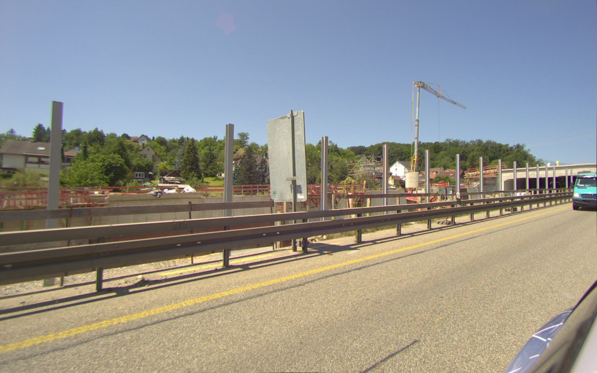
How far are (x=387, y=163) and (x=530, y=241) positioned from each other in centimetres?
979

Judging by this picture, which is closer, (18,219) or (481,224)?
(18,219)

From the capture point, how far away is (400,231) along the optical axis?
9.63 metres

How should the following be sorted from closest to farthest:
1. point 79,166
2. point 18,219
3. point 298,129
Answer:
1. point 18,219
2. point 298,129
3. point 79,166

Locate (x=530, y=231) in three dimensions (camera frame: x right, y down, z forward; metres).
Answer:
(7.62, 1.50, 9.98)

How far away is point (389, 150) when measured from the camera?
17.7m

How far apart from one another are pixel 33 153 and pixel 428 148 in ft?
270

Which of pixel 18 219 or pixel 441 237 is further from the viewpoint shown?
pixel 441 237

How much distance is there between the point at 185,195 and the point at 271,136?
2543 centimetres

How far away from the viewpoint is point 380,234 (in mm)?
9508

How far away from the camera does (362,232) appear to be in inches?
388

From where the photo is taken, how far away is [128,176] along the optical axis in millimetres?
73194

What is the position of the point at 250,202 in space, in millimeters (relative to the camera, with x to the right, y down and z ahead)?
(-984, 420, 6919)

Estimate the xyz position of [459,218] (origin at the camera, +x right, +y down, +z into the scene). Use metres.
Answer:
(7.38, 1.54, 13.86)

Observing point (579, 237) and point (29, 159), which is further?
point (29, 159)

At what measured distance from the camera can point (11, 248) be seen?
430 cm

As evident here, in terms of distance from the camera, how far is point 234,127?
11.4 metres

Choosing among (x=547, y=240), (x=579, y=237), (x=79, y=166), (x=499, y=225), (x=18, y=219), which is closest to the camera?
(x=18, y=219)

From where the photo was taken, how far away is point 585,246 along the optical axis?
24.3 ft

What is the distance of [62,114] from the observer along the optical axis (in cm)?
815

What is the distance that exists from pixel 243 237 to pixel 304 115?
94.9 feet

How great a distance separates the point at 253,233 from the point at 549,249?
3029 cm

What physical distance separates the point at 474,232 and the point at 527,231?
191 centimetres
